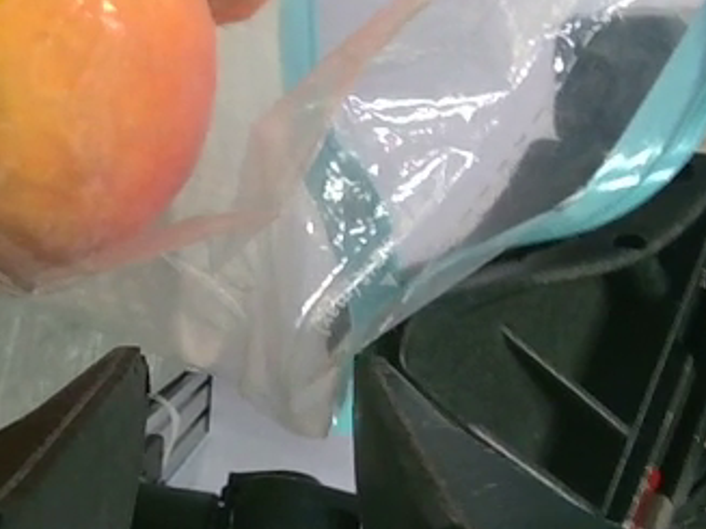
The depth at the spot at (78,471) is 10.4 cm.
From the viewpoint of this photo, the spot at (46,519) is 9.0 cm away.
Seen from the camera, the spot at (96,370) lies at a depth of 13.0 cm.
The distance from the spot at (78,471) to the spot at (46,519) is 1.4 cm.
